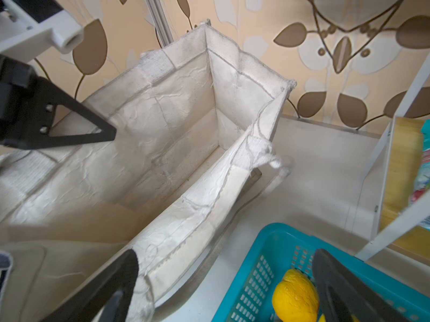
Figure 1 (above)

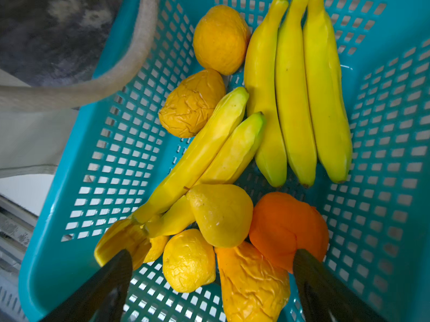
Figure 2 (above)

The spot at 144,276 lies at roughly twenty centimetres from the camera.
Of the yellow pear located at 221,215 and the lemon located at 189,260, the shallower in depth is the yellow pear.
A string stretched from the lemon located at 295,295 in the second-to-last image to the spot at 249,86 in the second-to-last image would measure twenty-eight centimetres.
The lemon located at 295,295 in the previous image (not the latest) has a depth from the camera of twenty-four centimetres.
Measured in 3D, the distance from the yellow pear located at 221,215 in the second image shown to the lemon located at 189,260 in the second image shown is six centimetres.
